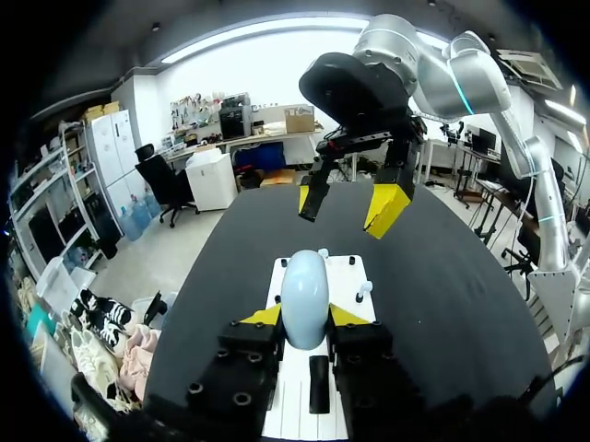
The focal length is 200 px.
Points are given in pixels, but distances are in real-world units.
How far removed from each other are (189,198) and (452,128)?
12.619 ft

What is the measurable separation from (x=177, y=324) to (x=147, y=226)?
280.6 cm

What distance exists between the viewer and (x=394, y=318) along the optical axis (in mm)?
249

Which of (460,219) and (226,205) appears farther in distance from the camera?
(226,205)

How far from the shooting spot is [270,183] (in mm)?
2362

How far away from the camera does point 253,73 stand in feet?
7.01

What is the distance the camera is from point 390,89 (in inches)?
5.58

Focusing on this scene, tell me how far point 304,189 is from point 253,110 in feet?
9.72

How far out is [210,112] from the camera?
94.60 inches

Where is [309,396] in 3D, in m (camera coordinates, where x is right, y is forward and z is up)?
(0.001, 0.164, -0.189)

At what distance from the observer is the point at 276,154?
262.4 centimetres

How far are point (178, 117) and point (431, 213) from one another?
380.6 centimetres

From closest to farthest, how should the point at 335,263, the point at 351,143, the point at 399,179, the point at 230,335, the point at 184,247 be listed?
the point at 230,335 → the point at 399,179 → the point at 351,143 → the point at 335,263 → the point at 184,247

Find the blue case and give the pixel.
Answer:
(304, 290)

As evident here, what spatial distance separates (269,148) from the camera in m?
2.56

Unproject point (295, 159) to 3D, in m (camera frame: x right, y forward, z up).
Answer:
(-0.211, 2.966, 1.157)

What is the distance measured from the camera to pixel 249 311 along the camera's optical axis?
10.86 inches

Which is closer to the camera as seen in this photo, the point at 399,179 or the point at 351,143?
the point at 399,179
